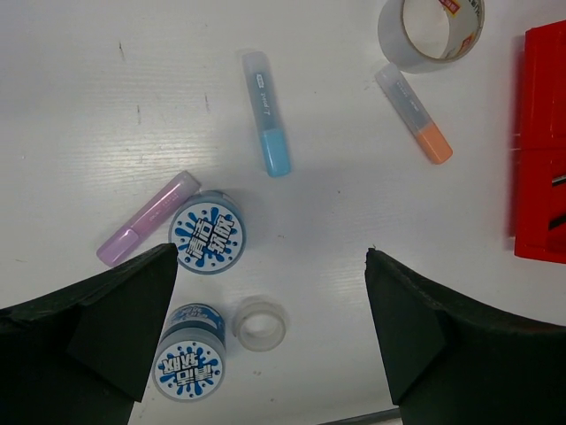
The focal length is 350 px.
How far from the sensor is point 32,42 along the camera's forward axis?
0.301 meters

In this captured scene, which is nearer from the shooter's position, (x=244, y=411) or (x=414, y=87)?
(x=414, y=87)

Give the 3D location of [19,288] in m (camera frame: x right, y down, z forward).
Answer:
(-0.256, 0.070, 0.334)

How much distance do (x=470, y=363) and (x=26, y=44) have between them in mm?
393

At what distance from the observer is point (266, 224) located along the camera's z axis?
36.4 centimetres

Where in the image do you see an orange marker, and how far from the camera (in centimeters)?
[413, 112], 35.4 centimeters

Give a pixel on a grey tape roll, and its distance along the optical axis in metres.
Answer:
[431,27], 0.355 metres

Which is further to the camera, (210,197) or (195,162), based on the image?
(195,162)

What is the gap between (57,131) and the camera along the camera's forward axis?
0.316 metres

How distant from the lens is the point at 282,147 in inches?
13.30

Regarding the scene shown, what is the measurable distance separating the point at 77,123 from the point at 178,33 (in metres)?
0.125

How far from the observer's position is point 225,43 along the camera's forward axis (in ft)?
1.073

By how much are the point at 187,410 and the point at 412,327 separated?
0.373 meters

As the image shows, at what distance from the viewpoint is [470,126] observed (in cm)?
38.2

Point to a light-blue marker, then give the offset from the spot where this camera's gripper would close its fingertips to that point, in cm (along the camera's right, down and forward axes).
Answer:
(268, 136), offset (-0.8, -9.2, 18.4)

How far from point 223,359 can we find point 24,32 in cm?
33.5

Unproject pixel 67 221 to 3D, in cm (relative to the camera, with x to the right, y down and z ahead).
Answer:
(-20.7, 0.6, 33.1)

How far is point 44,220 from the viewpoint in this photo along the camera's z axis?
32.8cm

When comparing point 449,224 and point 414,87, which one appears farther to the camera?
point 449,224

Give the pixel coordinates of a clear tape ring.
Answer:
[261, 323]

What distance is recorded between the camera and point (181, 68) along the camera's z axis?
12.78 inches

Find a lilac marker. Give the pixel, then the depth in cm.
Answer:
(147, 230), 33.6 cm
